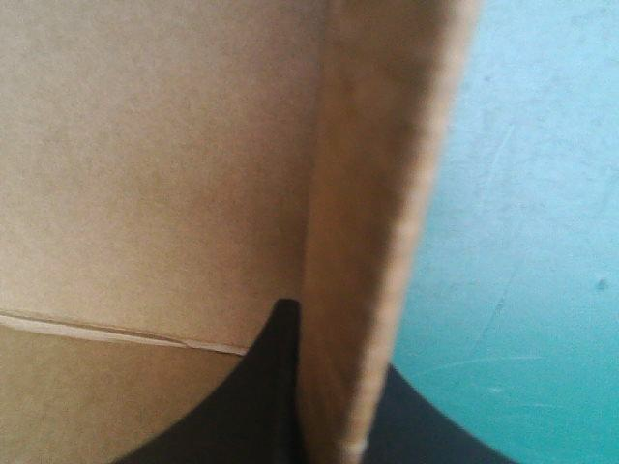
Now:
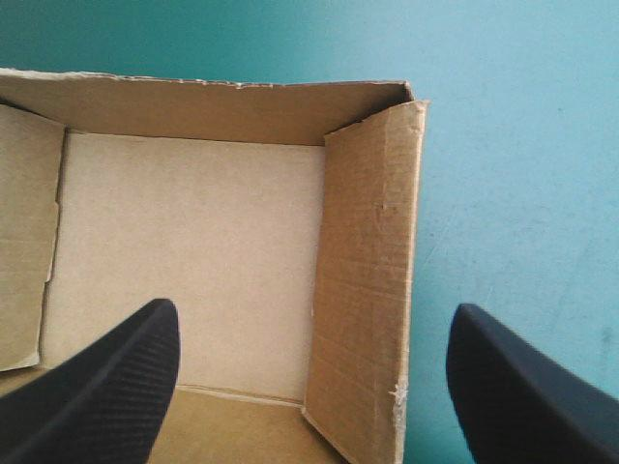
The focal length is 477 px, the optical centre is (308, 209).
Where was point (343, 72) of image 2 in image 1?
out of view
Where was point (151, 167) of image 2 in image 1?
out of view
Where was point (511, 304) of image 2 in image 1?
[542, 160]
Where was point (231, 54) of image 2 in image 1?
out of view
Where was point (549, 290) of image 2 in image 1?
[616, 133]
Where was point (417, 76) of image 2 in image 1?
out of view
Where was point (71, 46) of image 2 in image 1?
out of view
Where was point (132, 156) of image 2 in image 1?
out of view
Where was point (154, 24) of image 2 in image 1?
out of view
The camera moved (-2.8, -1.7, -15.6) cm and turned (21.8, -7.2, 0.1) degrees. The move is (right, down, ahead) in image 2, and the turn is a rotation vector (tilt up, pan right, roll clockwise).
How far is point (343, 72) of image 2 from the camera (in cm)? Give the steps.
In image 1: out of view, so can't triangulate
Estimated depth ≈ 33.7 cm
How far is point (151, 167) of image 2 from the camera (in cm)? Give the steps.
In image 1: out of view, so can't triangulate
Estimated depth ≈ 34.5 cm
